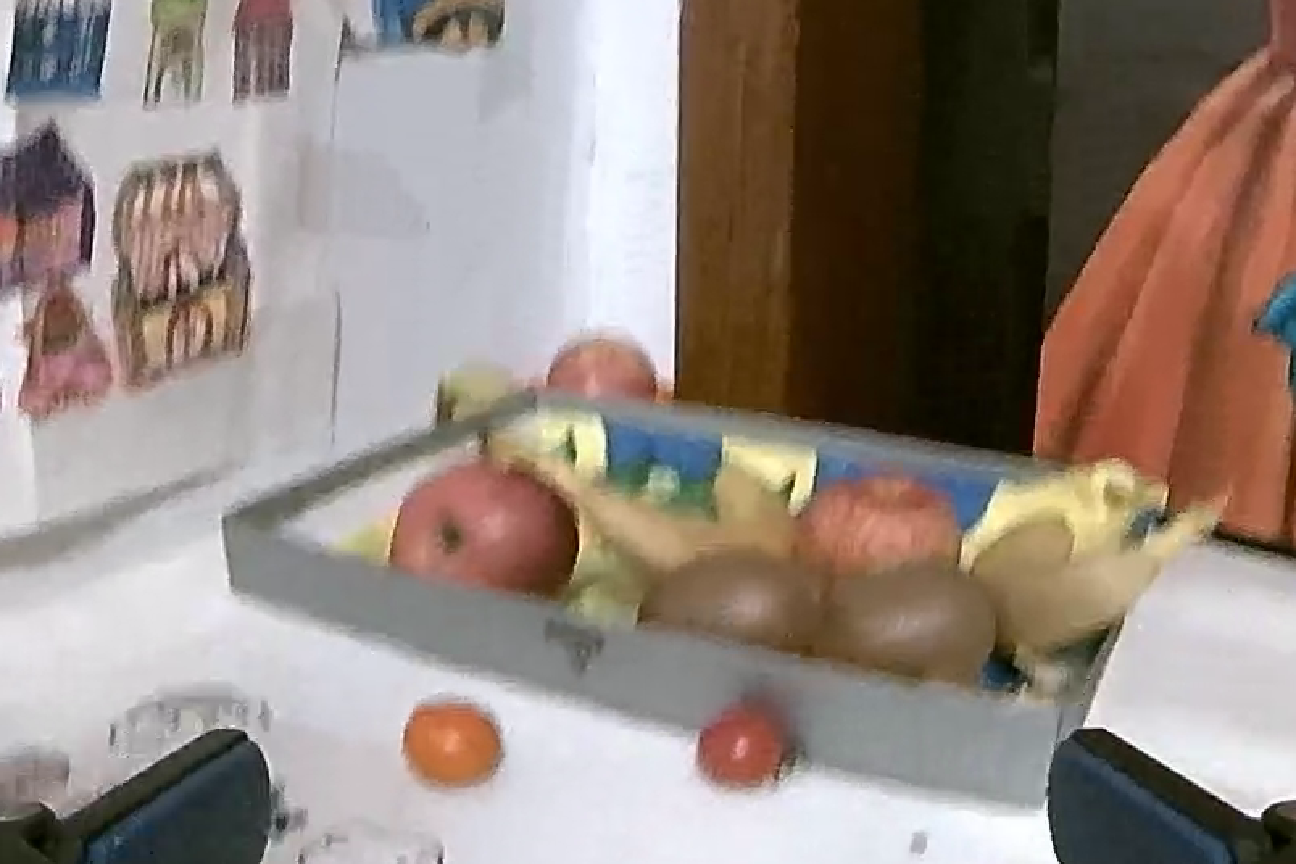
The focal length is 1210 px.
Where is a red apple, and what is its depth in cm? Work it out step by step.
Location: (487, 529)
Edge pixels: (399, 508), (579, 541)
Size in pixels = √((579 - 399)² + (541 - 508)²) = 183 px
Physical size ≈ 7.0 cm
Depth = focal length · physical size / size in pixels = 1210 · 7.0 / 183 = 46.3 cm
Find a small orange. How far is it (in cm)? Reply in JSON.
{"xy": [452, 739], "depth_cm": 36.9}
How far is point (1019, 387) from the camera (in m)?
0.88
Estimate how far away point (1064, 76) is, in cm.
80.1
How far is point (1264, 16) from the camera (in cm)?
71.2
